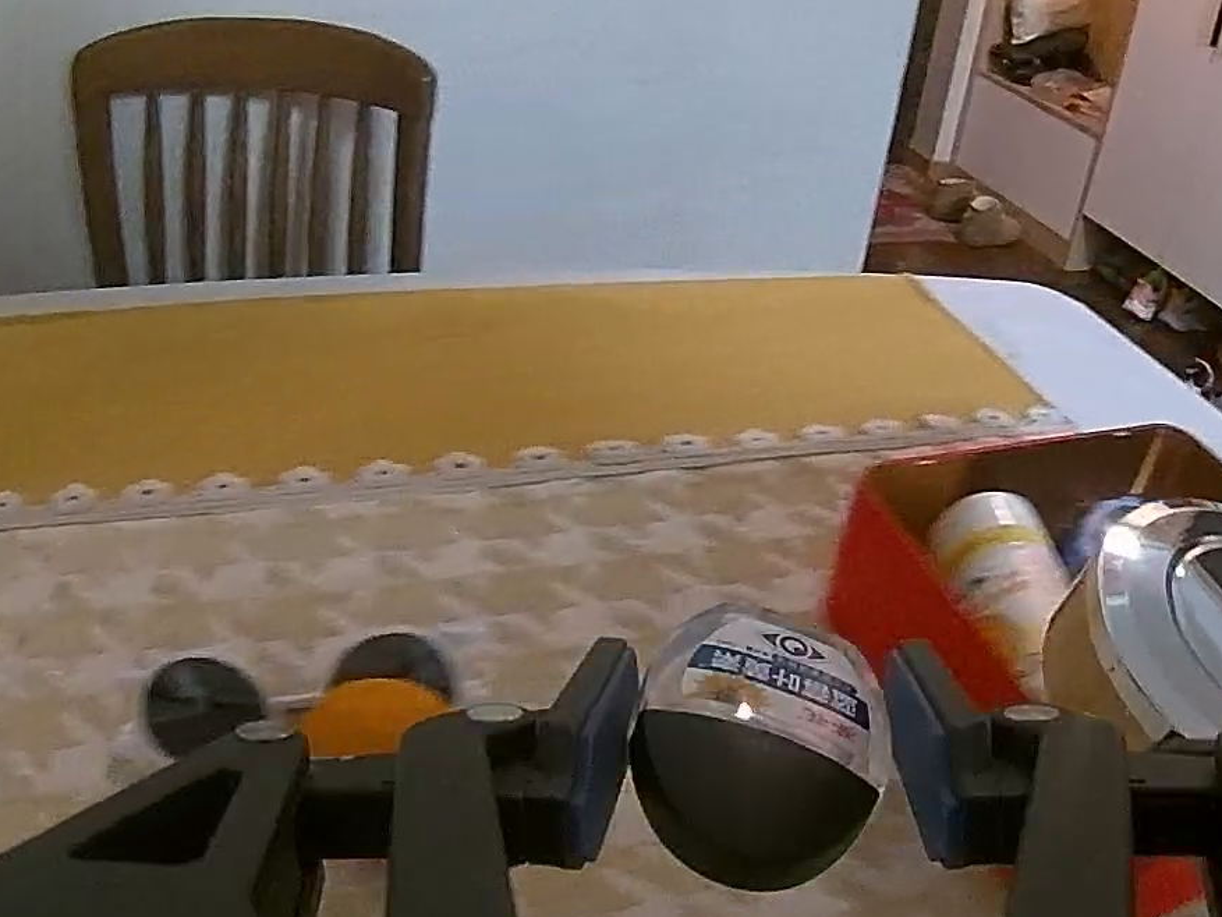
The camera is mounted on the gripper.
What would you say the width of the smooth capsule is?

3.6 centimeters wide.

